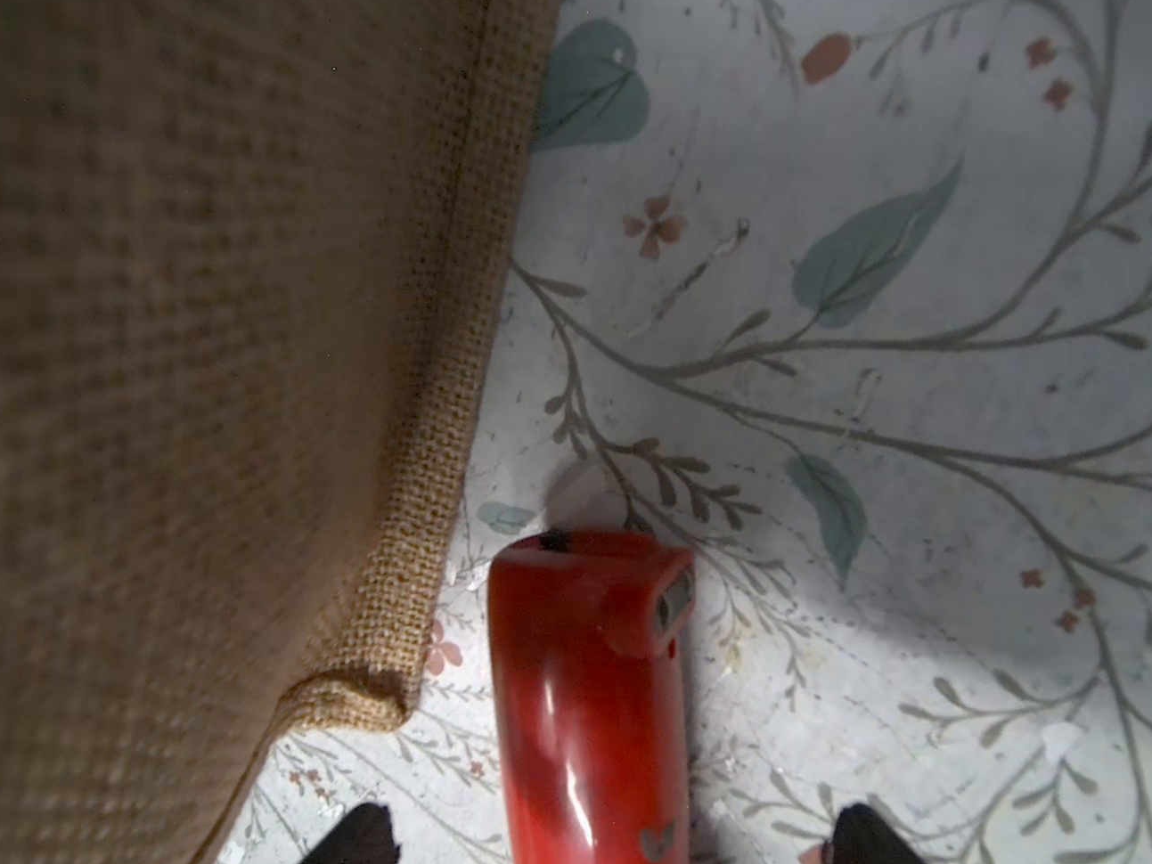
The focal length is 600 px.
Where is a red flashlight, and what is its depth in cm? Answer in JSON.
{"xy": [587, 759], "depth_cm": 10.0}
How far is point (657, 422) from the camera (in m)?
0.12
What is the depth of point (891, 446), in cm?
11.4
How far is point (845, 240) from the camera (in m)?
0.11
